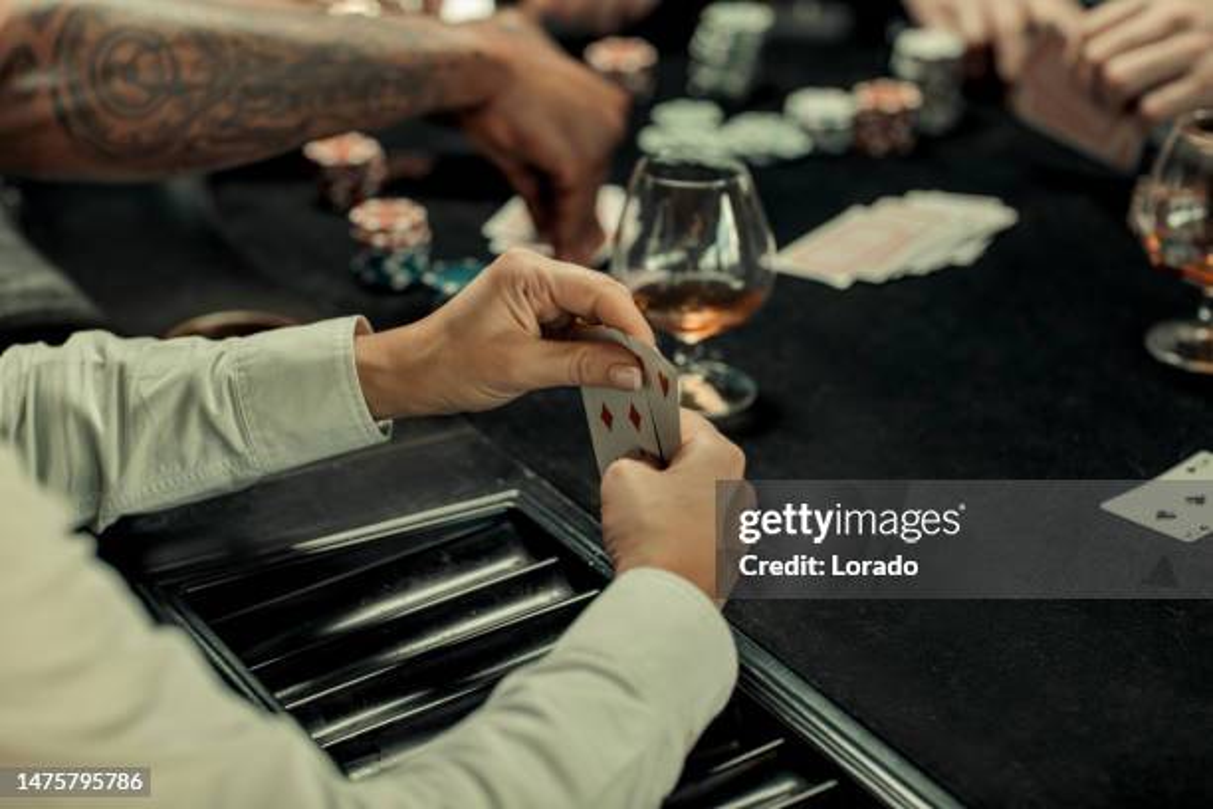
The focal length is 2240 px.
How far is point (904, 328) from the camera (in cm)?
119.7
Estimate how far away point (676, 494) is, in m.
0.884
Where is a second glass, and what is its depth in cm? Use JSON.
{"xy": [696, 266], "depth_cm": 108.3}
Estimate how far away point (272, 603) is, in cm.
95.7
